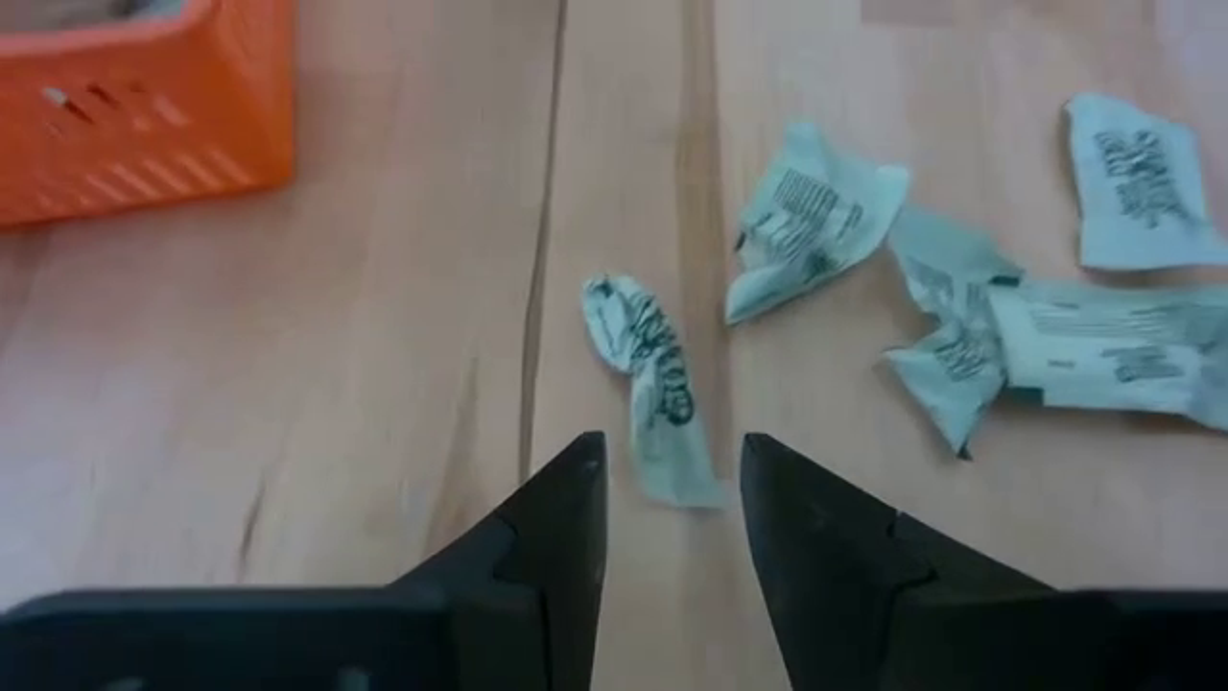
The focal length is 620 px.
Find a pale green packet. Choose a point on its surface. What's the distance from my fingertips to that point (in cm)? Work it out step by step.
Where the fingertips would meet: pixel (677, 459), depth ≈ 11.0 cm
Pale green packet: pixel (820, 212), depth ≈ 14.8 cm
Ahead = object depth − fingertip depth = 14.8 − 11.0 = 3.8 cm
Right of the fingertips ≈ 3.8 cm
Down from the fingertips ≈ -5.2 cm
Distance = √(ahead² + right² + down²) = √(3.8² + 3.8² + (-5.2)²) = 7.5 cm
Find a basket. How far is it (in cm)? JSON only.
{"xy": [146, 104], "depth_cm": 11.8}
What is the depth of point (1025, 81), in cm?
17.3
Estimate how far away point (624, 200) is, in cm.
15.6
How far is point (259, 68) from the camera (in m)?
0.135
